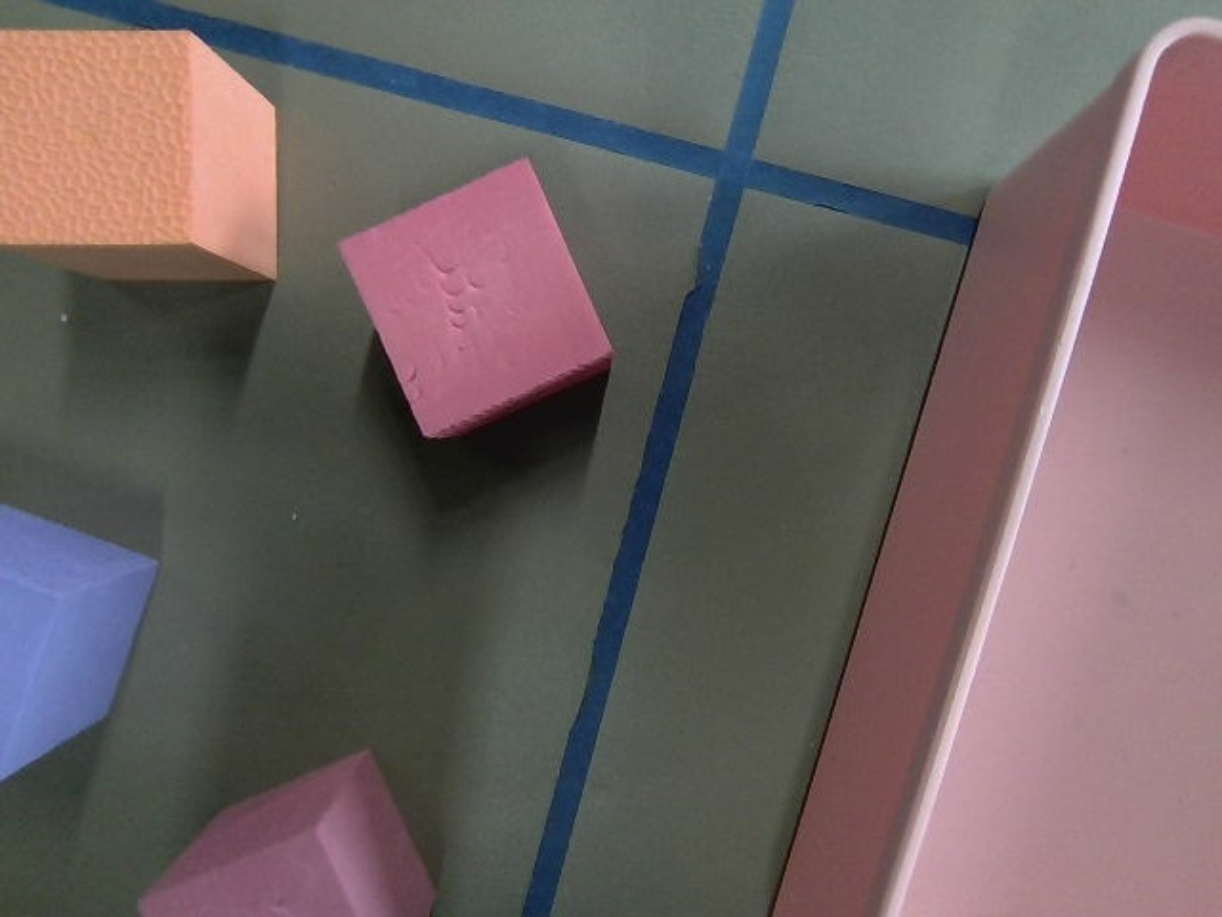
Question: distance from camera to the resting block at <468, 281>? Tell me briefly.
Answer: In this image, the depth of the resting block at <468, 281> is roughly 241 mm.

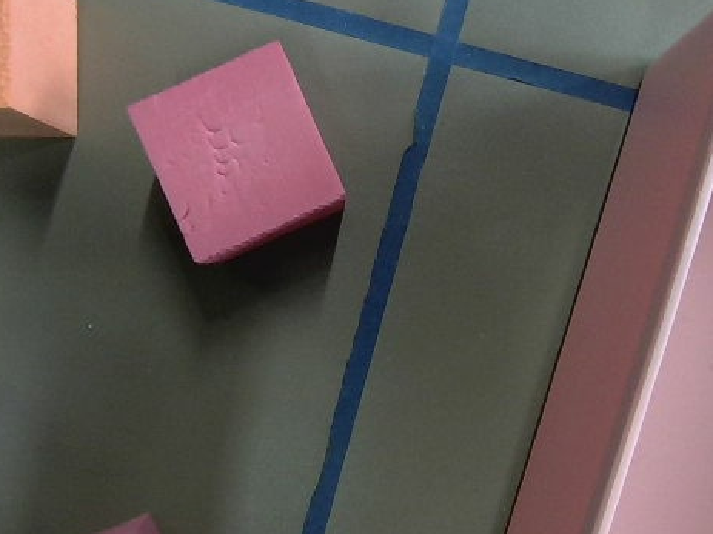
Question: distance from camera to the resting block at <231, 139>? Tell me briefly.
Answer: In this image, the depth of the resting block at <231, 139> is roughly 244 mm.

